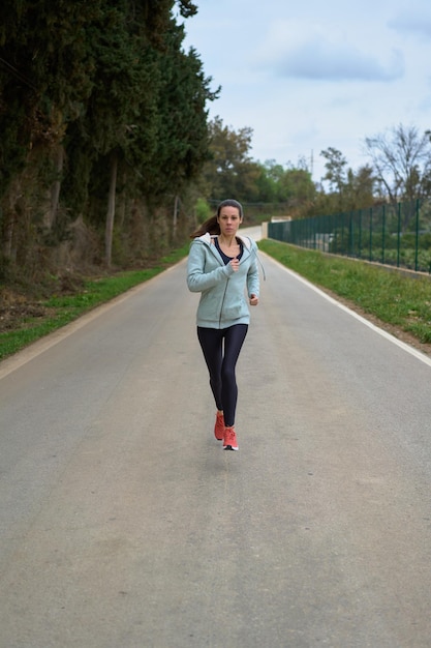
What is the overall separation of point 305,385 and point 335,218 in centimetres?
3720

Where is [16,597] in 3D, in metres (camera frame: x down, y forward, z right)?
(1.28, 4.31, -0.93)

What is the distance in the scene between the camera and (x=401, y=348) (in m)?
13.1

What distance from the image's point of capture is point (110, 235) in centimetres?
3591

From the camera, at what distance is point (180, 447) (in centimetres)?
719

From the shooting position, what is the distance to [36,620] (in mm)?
4059

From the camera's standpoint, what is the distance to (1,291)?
19516 mm

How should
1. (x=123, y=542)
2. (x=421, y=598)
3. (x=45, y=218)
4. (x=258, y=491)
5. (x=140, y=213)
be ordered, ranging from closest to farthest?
(x=421, y=598)
(x=123, y=542)
(x=258, y=491)
(x=45, y=218)
(x=140, y=213)

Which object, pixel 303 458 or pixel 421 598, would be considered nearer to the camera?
pixel 421 598

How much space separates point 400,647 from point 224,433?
335 centimetres

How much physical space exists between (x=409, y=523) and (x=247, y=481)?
1.27 meters

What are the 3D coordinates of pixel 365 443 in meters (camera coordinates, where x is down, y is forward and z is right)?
(0.94, 7.30, 1.18)

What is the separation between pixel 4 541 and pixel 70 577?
0.70m

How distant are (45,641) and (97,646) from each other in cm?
23

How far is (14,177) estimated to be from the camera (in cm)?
1908

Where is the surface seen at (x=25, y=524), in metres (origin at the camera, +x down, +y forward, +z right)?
(1.16, 5.37, -1.11)

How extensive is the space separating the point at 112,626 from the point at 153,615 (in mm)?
201

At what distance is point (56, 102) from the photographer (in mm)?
18031

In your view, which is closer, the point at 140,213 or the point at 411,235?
the point at 411,235

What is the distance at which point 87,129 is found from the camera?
82.5 feet

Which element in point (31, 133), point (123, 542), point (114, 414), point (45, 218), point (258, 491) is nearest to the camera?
point (123, 542)

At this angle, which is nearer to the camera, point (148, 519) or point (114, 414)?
point (148, 519)

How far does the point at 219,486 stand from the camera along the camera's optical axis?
6152mm
